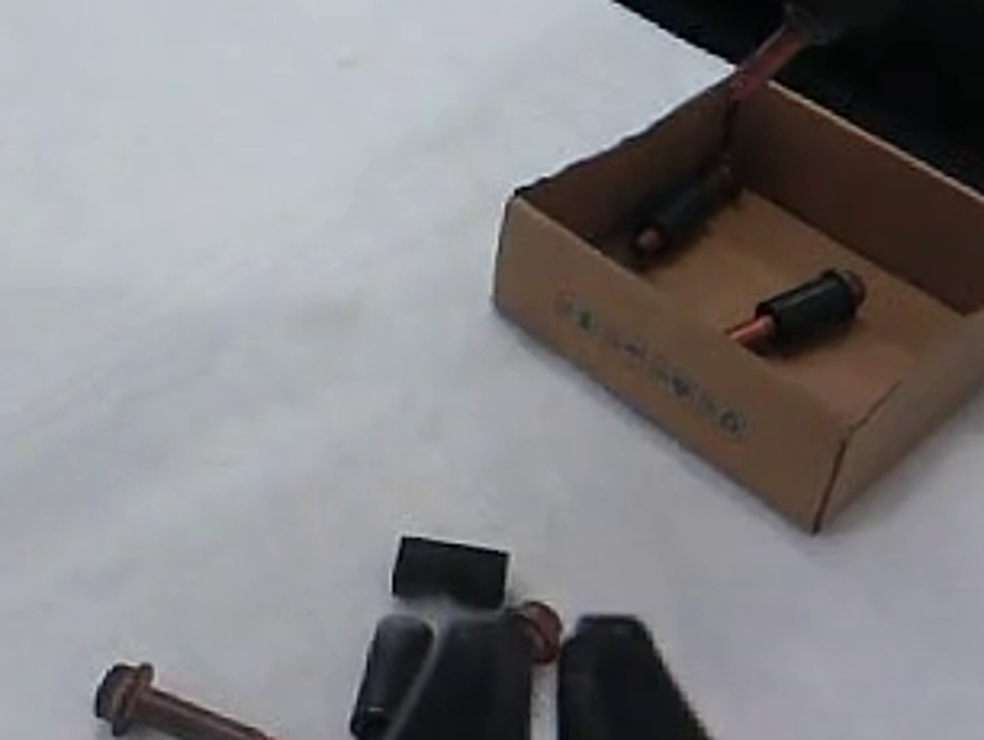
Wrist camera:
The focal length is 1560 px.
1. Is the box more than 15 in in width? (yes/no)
No.
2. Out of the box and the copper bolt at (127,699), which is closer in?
Looking at the box and the copper bolt at (127,699), what sits nearer the lens is the copper bolt.
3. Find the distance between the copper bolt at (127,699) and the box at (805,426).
Measured point to point, the copper bolt at (127,699) and the box at (805,426) are 9 in apart.
